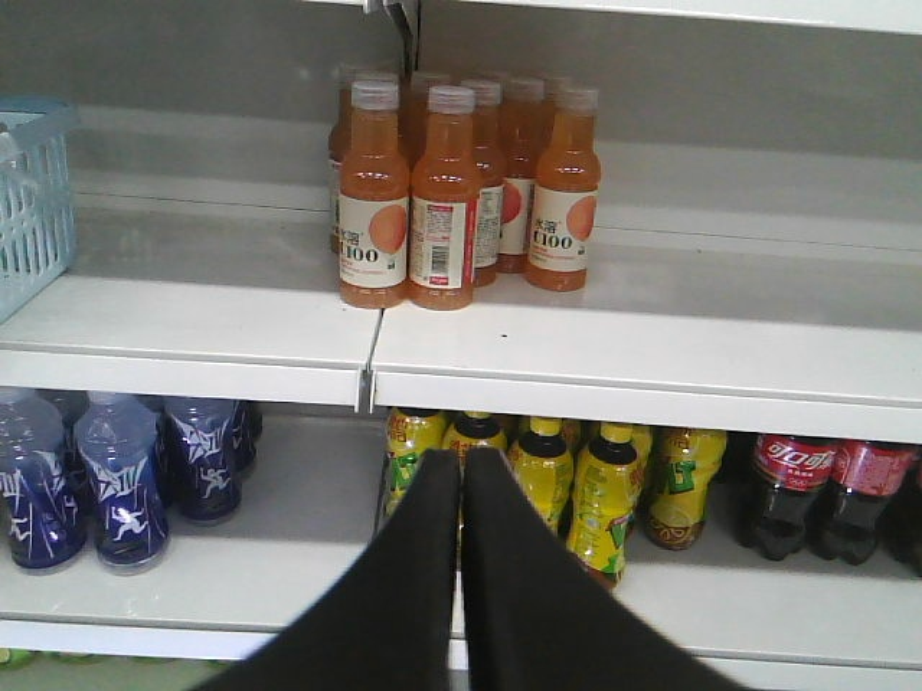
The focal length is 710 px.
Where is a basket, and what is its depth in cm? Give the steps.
Location: (36, 212)
Edges: (38, 98), (38, 291)
Size in the image = 291 − 98 = 193 px
Real size ≈ 17.8 cm
Depth = focal length × real size ÷ size in the image = 710 × 17.8 ÷ 193 = 65.5 cm
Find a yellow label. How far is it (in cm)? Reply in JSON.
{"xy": [545, 478], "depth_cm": 69.9}
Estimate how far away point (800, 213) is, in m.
0.866
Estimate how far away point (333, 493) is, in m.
0.882
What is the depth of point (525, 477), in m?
0.704
